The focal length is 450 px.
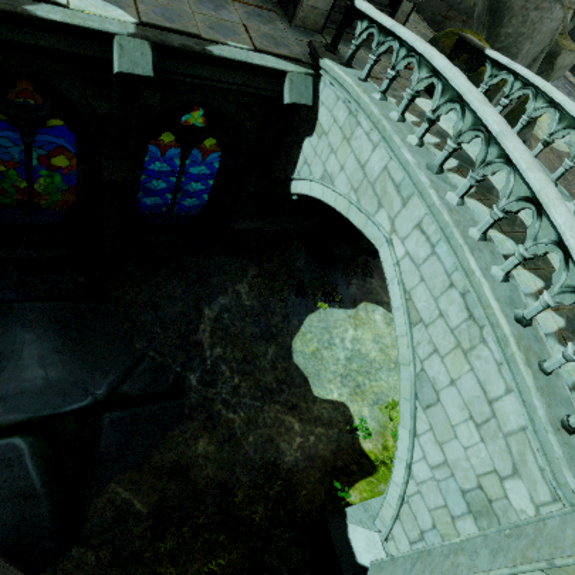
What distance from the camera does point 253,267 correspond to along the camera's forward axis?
1323 cm

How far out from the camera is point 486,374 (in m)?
6.14

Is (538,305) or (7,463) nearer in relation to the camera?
(538,305)

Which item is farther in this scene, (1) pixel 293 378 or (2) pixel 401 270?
(1) pixel 293 378

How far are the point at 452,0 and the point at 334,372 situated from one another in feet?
39.1

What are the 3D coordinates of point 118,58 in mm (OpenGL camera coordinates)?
(-2766, 3768, -7531)

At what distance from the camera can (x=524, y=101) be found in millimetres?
17832

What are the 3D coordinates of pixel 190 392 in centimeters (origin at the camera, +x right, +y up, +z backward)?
(-233, -256, -1123)

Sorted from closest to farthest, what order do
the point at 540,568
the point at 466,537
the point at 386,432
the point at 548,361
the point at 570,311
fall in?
the point at 540,568, the point at 548,361, the point at 466,537, the point at 570,311, the point at 386,432

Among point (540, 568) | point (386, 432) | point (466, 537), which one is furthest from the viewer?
point (386, 432)

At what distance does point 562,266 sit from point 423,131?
3134 mm

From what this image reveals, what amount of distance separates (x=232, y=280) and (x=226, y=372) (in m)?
2.59

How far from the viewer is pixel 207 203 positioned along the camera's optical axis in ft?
40.6

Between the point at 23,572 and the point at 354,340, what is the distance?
9226 millimetres

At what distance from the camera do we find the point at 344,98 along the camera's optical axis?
870 cm

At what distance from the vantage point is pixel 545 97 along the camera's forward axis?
8420mm

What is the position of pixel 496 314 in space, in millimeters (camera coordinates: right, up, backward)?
(2706, -348, -5775)

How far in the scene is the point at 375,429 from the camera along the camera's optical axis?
11815 millimetres

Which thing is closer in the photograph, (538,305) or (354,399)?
(538,305)

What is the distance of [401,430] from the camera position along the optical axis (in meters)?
7.71

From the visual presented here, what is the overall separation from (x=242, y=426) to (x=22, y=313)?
582cm

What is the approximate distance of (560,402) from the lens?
5514mm

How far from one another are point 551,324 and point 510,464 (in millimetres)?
2162
